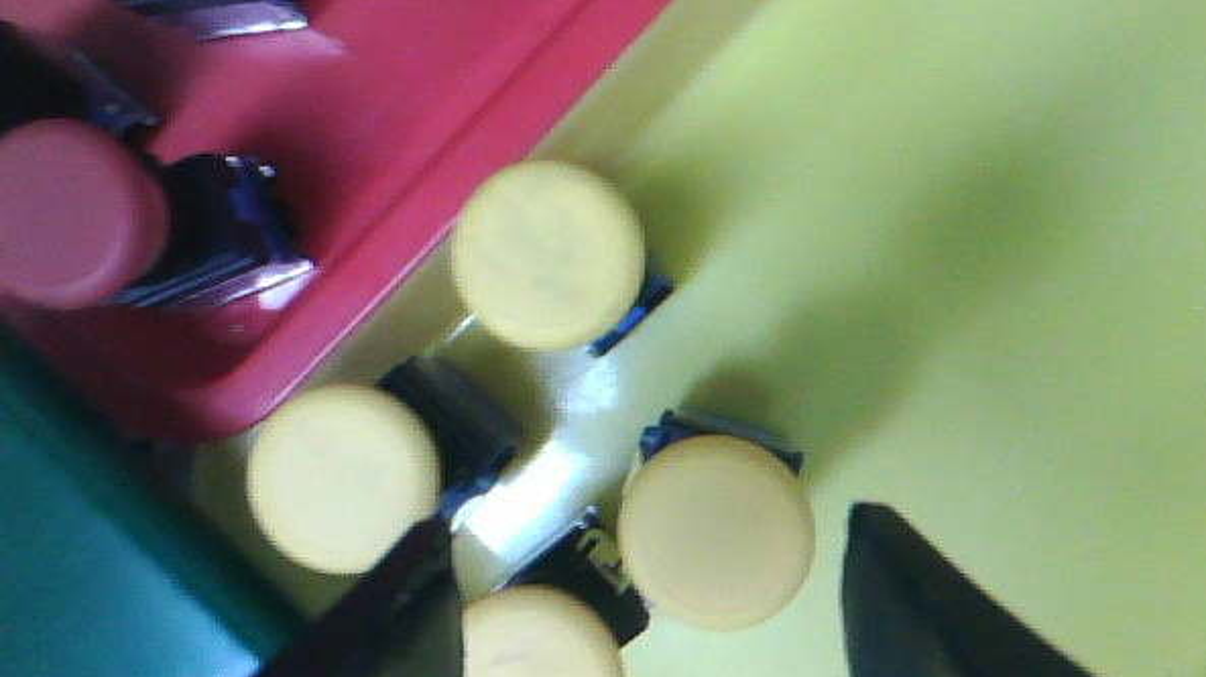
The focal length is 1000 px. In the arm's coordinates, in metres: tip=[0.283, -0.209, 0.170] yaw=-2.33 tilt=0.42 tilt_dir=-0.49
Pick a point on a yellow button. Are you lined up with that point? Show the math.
Yellow button: pixel (346, 456)
Going straight down, the gripper lands at: (716, 499)
Error right in the image ≈ -0.073 m
Error up in the image ≈ 0.010 m
Image right, in the arm's axes = (cos(yaw), sin(yaw)) = (cos(-2.33), sin(-2.33)) = (-0.688, -0.725)
Image up, in the arm's axes = (-sin(yaw), cos(yaw)) = (0.725, -0.688)
Move = error right * image right + error up * image up = -0.073 * (-0.688, -0.725) + 0.010 * (0.725, -0.688) = (0.057, 0.046) m
New position = tip + move = (0.283, -0.209) + (0.057, 0.046) = (0.340, -0.163) m
Length of the move = sqrt(0.057^2 + 0.046^2) = 0.073 m
Lined up (within 0.02 m)? 0.073 >= 0.02, so no
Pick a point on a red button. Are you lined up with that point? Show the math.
Red button: pixel (84, 208)
Going straight down, the gripper lands at: (716, 499)
Error right in the image ≈ -0.122 m
Error up in the image ≈ 0.060 m
Image right, in the arm's axes = (cos(yaw), sin(yaw)) = (cos(-2.33), sin(-2.33)) = (-0.688, -0.725)
Image up, in the arm's axes = (-sin(yaw), cos(yaw)) = (0.725, -0.688)
Move = error right * image right + error up * image up = -0.122 * (-0.688, -0.725) + 0.060 * (0.725, -0.688) = (0.127, 0.047) m
New position = tip + move = (0.283, -0.209) + (0.127, 0.047) = (0.410, -0.162) m
Length of the move = sqrt(0.127^2 + 0.047^2) = 0.135 m
Lined up (within 0.02 m)? 0.135 >= 0.02, so no
